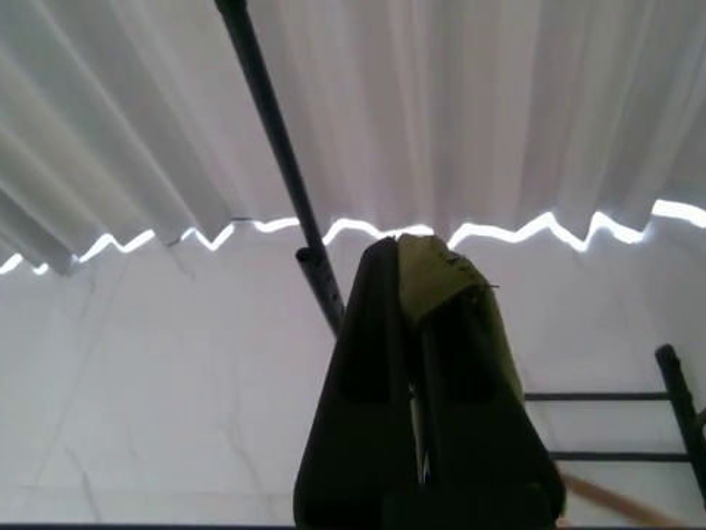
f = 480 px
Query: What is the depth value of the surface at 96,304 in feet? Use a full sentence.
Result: From the viewpoint of this photo, the surface at 96,304 is 5 feet away.
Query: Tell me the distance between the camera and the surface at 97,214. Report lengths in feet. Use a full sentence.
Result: Along the camera's viewing axis, the surface at 97,214 is 5 feet out.
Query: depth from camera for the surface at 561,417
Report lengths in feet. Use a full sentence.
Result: The z-distance from the camera to the surface at 561,417 is 4 feet.
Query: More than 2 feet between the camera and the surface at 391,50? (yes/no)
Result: Yes.
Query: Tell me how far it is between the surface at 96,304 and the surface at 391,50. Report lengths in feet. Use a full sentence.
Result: The direct distance between the surface at 96,304 and the surface at 391,50 works out to 4 feet.
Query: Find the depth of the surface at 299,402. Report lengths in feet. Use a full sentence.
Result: In camera coordinates, the surface at 299,402 has a depth of 4 feet.
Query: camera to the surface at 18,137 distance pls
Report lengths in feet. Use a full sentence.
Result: The camera's distance to the surface at 18,137 comes out to 4 feet.
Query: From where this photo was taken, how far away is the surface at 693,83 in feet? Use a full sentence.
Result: The camera's distance to the surface at 693,83 comes out to 3 feet.
